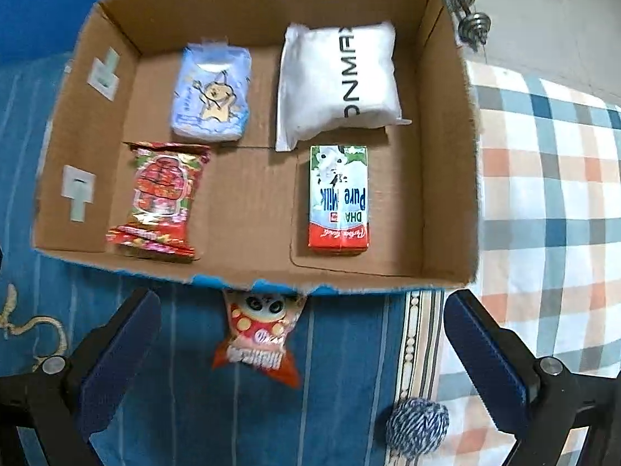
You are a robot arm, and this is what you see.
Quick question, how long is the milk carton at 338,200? 3.4 inches
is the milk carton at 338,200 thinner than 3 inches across yes
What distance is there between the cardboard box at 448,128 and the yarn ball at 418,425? 9.5 inches
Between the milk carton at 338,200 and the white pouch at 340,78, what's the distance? 3.9 inches
